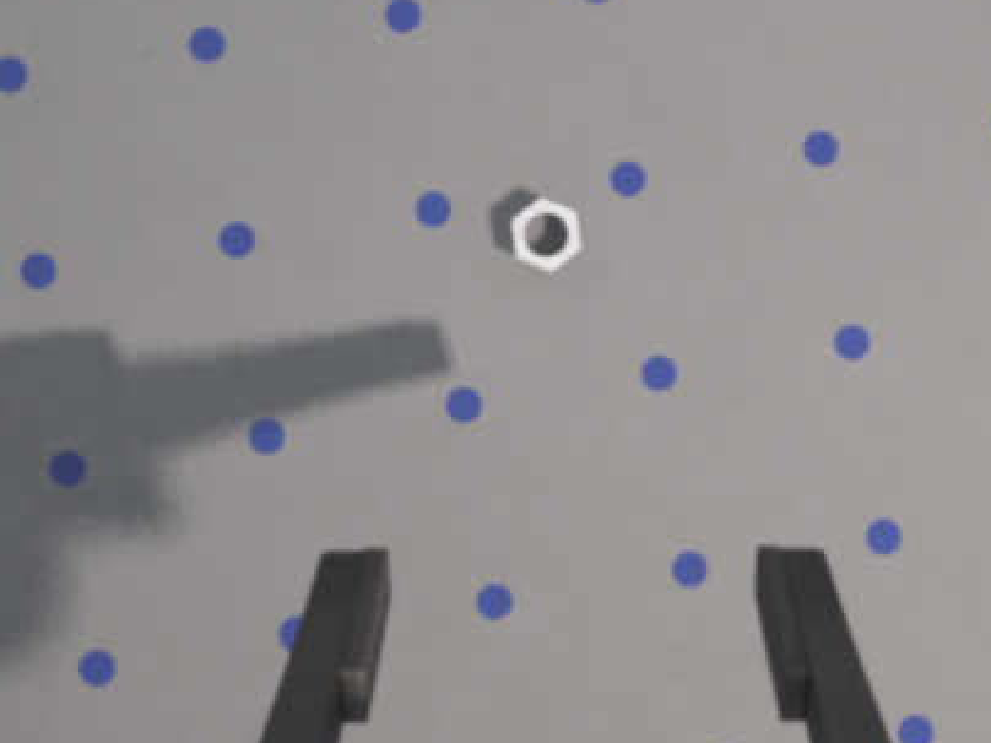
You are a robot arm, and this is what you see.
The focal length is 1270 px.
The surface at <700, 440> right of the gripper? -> yep
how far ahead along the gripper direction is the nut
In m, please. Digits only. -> 0.06
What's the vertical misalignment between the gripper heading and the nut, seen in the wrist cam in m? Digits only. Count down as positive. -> -0.01
